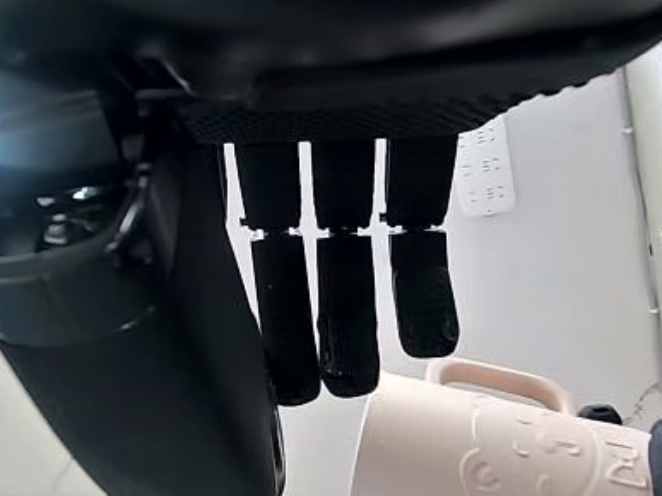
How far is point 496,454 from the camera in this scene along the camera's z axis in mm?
155

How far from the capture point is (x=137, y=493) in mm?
77

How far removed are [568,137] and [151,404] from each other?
696mm

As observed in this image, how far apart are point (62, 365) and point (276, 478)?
2.01 inches

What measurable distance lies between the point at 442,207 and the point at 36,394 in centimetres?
10.4

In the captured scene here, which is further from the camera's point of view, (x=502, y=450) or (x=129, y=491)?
(x=502, y=450)

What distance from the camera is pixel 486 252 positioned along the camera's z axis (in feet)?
2.450

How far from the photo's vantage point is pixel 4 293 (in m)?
0.053

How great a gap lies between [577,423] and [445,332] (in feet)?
0.197

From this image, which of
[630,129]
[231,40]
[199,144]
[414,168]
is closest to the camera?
[231,40]

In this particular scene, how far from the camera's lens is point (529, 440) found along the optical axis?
0.158 meters

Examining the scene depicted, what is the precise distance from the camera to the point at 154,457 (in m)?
0.073

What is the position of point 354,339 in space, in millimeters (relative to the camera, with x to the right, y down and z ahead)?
(6, 24, 134)

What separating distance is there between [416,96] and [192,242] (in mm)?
32

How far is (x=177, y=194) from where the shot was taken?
0.063 metres

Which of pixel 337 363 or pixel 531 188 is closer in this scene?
pixel 337 363

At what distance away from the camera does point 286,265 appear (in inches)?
5.43

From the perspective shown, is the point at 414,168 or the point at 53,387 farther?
the point at 414,168

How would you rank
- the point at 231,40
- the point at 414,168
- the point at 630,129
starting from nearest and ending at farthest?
the point at 231,40 < the point at 414,168 < the point at 630,129

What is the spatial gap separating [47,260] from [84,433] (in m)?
0.029

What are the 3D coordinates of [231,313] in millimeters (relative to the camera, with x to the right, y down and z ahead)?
(-15, 10, 77)

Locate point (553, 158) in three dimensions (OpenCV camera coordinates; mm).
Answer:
(273, -110, 682)

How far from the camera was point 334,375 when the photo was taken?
13.3 cm
